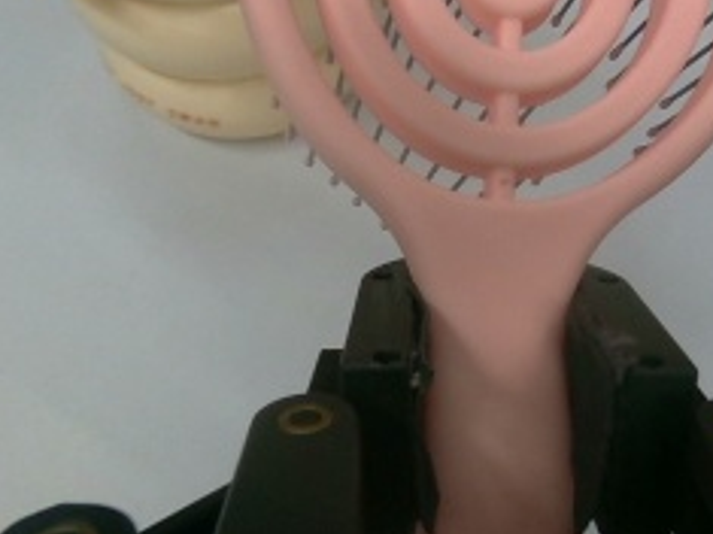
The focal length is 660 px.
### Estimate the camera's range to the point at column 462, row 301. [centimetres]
7.4 centimetres

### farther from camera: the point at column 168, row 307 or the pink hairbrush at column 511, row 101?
the point at column 168, row 307

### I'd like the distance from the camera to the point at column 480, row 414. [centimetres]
7.4 centimetres

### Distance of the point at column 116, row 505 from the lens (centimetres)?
20.1 centimetres

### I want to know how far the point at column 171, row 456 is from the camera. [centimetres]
20.5 centimetres

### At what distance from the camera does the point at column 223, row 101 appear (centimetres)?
22.1 centimetres

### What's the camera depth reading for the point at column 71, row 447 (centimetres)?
20.8 centimetres

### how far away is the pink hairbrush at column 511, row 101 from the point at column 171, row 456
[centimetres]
16.9 centimetres

